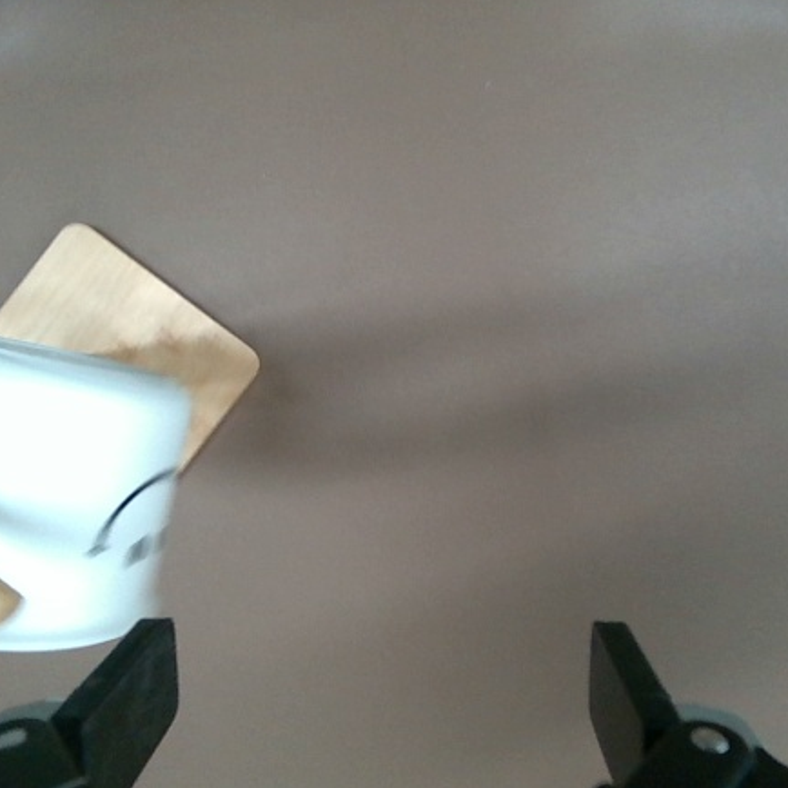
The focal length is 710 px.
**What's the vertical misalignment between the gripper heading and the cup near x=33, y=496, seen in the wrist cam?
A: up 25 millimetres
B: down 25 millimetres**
A

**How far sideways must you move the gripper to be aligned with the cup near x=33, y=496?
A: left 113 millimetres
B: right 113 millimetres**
A

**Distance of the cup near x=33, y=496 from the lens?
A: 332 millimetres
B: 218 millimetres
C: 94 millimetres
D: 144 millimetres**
B

